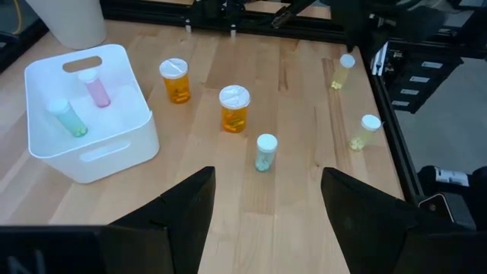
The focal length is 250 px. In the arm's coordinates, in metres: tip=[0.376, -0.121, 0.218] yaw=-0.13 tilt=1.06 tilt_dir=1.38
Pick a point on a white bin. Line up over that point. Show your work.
White bin: pixel (119, 144)
Where the gripper would land: below the image
Error right in the image ≈ -0.155 m
Error up in the image ≈ 0.140 m
Image right, in the arm's axes = (cos(yaw), sin(yaw)) = (cos(-0.13), sin(-0.13)) = (0.992, -0.130)
Image up, in the arm's axes = (-sin(yaw), cos(yaw)) = (0.130, 0.992)
Move = error right × image right + error up × image up = -0.155 × (0.992, -0.130) + 0.140 × (0.130, 0.992) = (-0.136, 0.159) m
New position = tip + move = (0.376, -0.121) + (-0.136, 0.159) = (0.240, 0.038) m
Distance to move = √((-0.136)² + 0.159²) = 0.209 m
Already lined up (within 0.02 m)? 0.209 ≥ 0.02, so no
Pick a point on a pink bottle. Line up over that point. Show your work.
Pink bottle: pixel (88, 75)
Where the gripper would land: below the image
Error right in the image ≈ -0.239 m
Error up in the image ≈ 0.263 m
Image right, in the arm's axes = (cos(yaw), sin(yaw)) = (cos(-0.13), sin(-0.13)) = (0.992, -0.130)
Image up, in the arm's axes = (-sin(yaw), cos(yaw)) = (0.130, 0.992)
Move = error right × image right + error up × image up = -0.239 × (0.992, -0.130) + 0.263 × (0.130, 0.992) = (-0.203, 0.292) m
New position = tip + move = (0.376, -0.121) + (-0.203, 0.292) = (0.173, 0.171) m
Distance to move = √((-0.203)² + 0.292²) = 0.356 m
Already lined up (within 0.02 m)? 0.356 ≥ 0.02, so no
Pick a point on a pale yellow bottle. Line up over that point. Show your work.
Pale yellow bottle: pixel (347, 60)
Where the gripper would land: below the image
Error right in the image ≈ 0.186 m
Error up in the image ≈ 0.337 m
Image right, in the arm's axes = (cos(yaw), sin(yaw)) = (cos(-0.13), sin(-0.13)) = (0.992, -0.130)
Image up, in the arm's axes = (-sin(yaw), cos(yaw)) = (0.130, 0.992)
Move = error right × image right + error up × image up = 0.186 × (0.992, -0.130) + 0.337 × (0.130, 0.992) = (0.228, 0.310) m
New position = tip + move = (0.376, -0.121) + (0.228, 0.310) = (0.604, 0.189) m
Distance to move = √(0.228² + 0.310²) = 0.385 m
Already lined up (within 0.02 m)? 0.385 ≥ 0.02, so no
